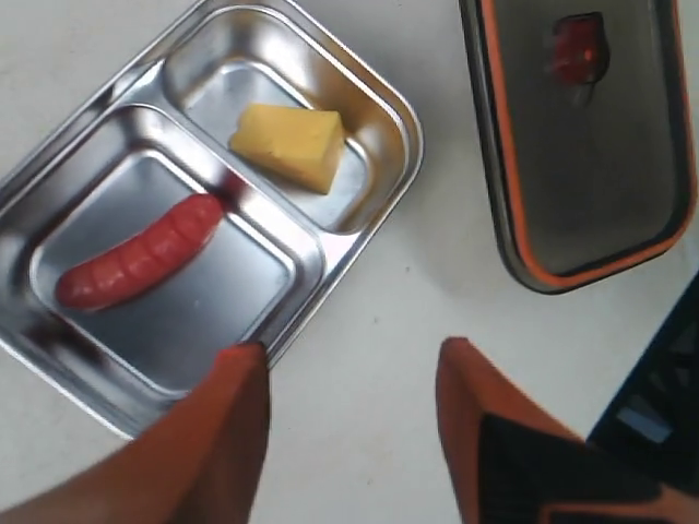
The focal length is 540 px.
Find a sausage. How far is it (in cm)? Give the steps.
Location: (120, 273)
Edge pixels: (130, 238), (158, 283)
Size in the image = √((158 − 130)² + (283 − 238)²) = 53 px
Physical size ≈ 2.8 cm
Distance from the camera = focal length × physical size / size in the image = 540 × 2.8 / 53 = 28.5 cm
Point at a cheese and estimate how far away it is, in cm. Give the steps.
Location: (297, 142)
Edge pixels: (277, 173), (300, 108)
Size in the image = √((300 − 277)² + (173 − 108)²) = 69 px
Physical size ≈ 4.1 cm
Distance from the camera = focal length × physical size / size in the image = 540 × 4.1 / 69 = 32.1 cm
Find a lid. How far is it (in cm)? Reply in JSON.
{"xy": [579, 79], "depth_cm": 27.7}
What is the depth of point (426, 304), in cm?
34.5
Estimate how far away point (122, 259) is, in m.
0.281
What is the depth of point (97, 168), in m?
0.298
